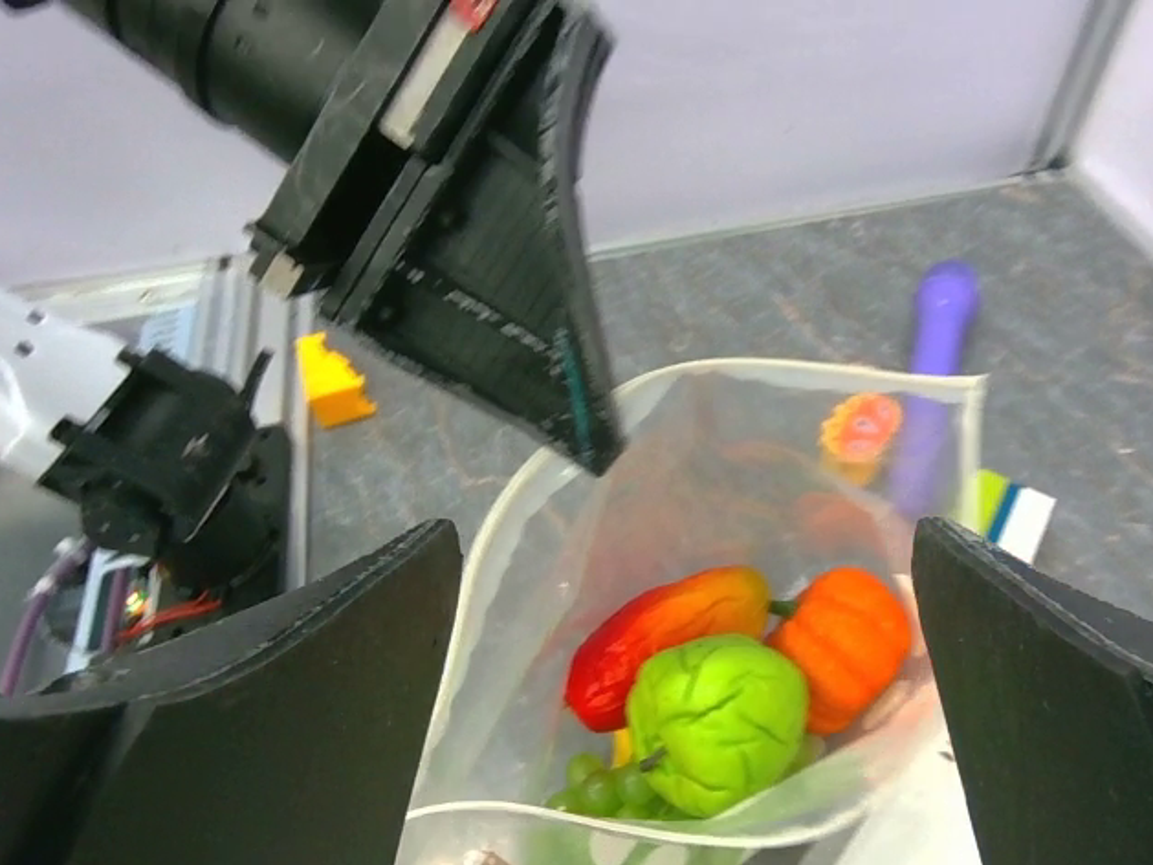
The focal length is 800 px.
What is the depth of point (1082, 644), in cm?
8.6
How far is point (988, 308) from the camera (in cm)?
64.1
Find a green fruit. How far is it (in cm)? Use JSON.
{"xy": [717, 697], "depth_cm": 29.2}
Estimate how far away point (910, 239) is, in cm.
69.6
